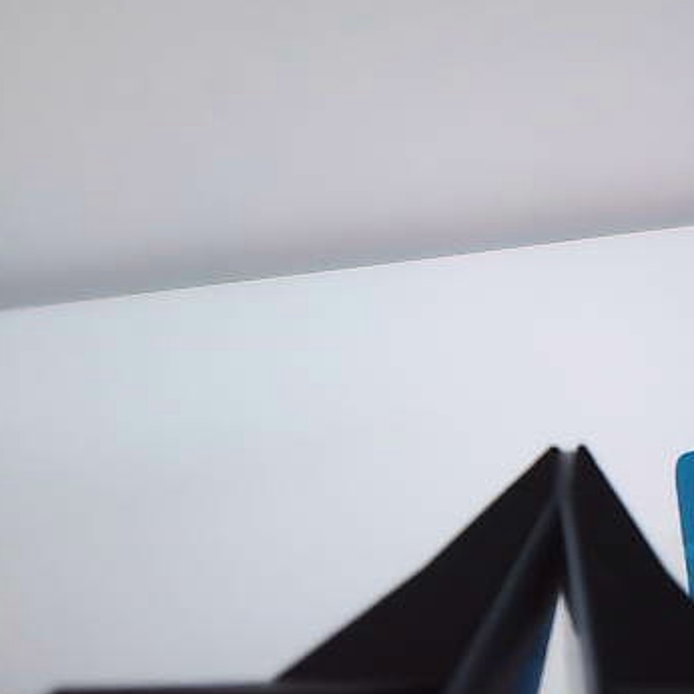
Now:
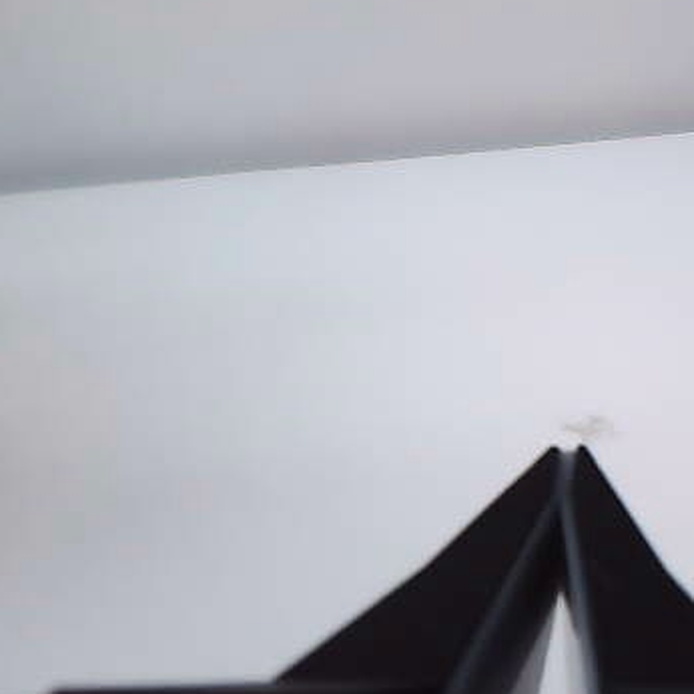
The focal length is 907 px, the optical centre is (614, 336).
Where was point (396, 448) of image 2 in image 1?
[303, 630]
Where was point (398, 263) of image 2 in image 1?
[290, 407]
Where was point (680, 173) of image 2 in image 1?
[561, 291]
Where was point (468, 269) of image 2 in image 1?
[361, 412]
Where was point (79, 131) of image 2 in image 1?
out of view
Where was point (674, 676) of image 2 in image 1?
on the gripper
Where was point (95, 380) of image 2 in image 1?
out of view
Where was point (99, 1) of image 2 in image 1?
out of view
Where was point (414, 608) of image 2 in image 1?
on the gripper
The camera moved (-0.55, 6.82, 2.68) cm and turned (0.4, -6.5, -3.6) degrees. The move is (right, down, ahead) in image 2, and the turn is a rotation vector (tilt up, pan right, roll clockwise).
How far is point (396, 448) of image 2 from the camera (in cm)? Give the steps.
Same point in image 1: (303, 630)
Lens distortion: small
With the camera's turn undone = (303, 630) rotated by (-0.4, 6.5, 3.6) degrees = (396, 611)
Parallax in y = 611 − 448 = 163 px
Pixels from centre = 611 − 336 = 275 px
Depth = (focal length × move down − pixels from centre × move ahead) ÷ parallax = (907 × 6.82 − 275 × 2.68) ÷ 163 = (6185.74 − 737) ÷ 163 = 5448.74 ÷ 163 = 33.4 cm
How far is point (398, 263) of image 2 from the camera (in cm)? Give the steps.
Same point in image 1: (290, 407)
Lens distortion: small
With the camera's turn undone = (290, 407) rotated by (-0.4, 6.5, 3.6) degrees = (398, 394)
Parallax in y = 394 − 263 = 131 px
Pixels from centre = 394 − 336 = 58 px
Depth = (focal length × move down − pixels from centre × move ahead) ÷ parallax = (907 × 6.82 − 58 × 2.68) ÷ 131 = (6185.74 − 155.44) ÷ 131 = 6030.3 ÷ 131 = 46.0 cm
